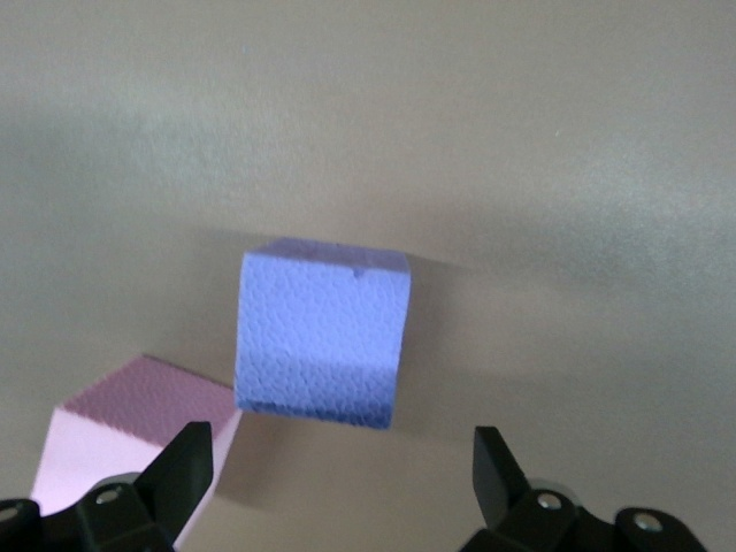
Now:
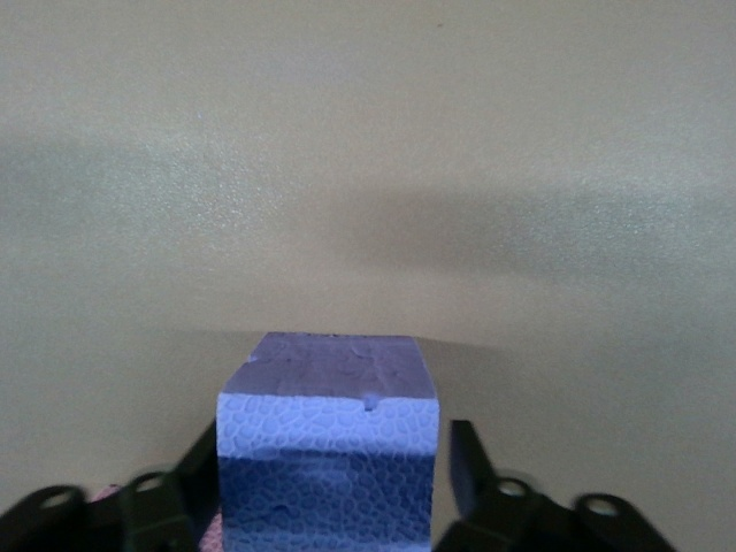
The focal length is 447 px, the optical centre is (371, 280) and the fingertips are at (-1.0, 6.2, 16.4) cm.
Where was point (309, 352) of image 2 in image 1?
[315, 249]
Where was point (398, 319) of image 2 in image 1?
[391, 236]
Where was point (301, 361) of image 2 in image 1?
[309, 251]
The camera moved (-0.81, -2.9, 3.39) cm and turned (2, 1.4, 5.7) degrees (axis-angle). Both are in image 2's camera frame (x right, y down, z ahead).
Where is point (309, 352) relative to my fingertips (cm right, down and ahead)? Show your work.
Match in image 1: (315, 249)
Lens distortion: small
Corrected for the turn = (315, 249) rotated by (-2, -1.4, -5.7) degrees = (302, 271)
Shift in y = 271 − 352 = -81 px
Pixels from centre = 271 − 280 = -9 px
Depth = (focal length × move down − pixels from centre × move ahead) / shift = (447 × (-2.9) − (-9) × 3.39) / (-81) = (-1296.3 − (-30.51)) / (-81) = -1265.79 / (-81) = 15.6 cm
Right of the camera = (x − centre x) × depth / focal length = (309 − 371) × 15.6 / 447 = -2.2 cm
Down from the camera = (y − centre y) × depth / focal length = (352 − 280) × 15.6 / 447 = 2.5 cm
Offset = (right, down, depth) − fingertips = (-2.2, 2.5, 15.6) − (-1.0, 6.2, 16.4) = (-1.2, -3.7, -0.8) cm
Between the fingers? no
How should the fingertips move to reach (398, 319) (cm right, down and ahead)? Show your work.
Match in image 1: (391, 236)
Lens distortion: small
Corrected for the turn = (391, 236) rotated by (-2, -1.4, -5.7) degrees = (376, 250)
Shift in y = 250 − 319 = -69 px
Pixels from centre = 250 − 280 = -30 px
Depth = (focal length × move down − pixels from centre × move ahead) / shift = (447 × (-2.9) − (-30) × 3.39) / (-69) = (-1296.3 − (-101.7)) / (-69) = -1194.6 / (-69) = 17.3 cm
Right of the camera = (x − centre x) × depth / focal length = (398 − 371) × 17.3 / 447 = 1.0 cm
Down from the camera = (y − centre y) × depth / focal length = (319 − 280) × 17.3 / 447 = 1.5 cm
Offset = (right, down, depth) − fingertips = (1.0, 1.5, 17.3) − (-1.0, 6.2, 16.4) = (2.0, -4.7, 0.9) cm
Between the fingers? no
